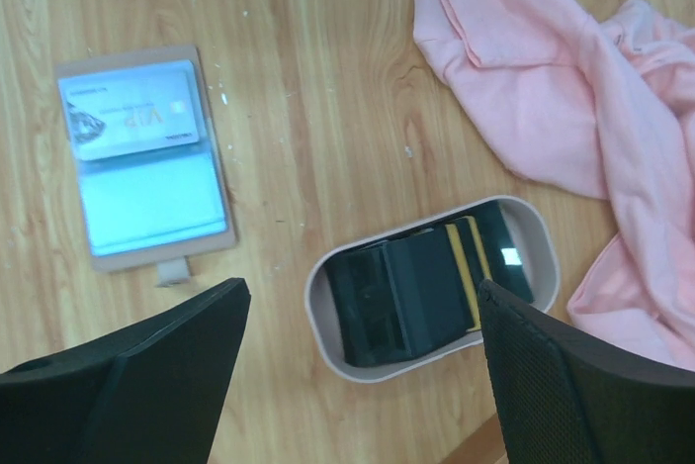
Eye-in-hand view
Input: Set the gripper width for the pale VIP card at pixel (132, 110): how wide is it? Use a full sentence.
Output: The true width of the pale VIP card at pixel (132, 110) is 6.1 centimeters.
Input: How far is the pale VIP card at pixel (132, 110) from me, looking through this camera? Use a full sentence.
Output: The estimated depth of the pale VIP card at pixel (132, 110) from the camera is 31.3 centimeters.
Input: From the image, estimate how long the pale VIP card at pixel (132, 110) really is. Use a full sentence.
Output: The overall length of the pale VIP card at pixel (132, 110) works out to 9.3 centimeters.
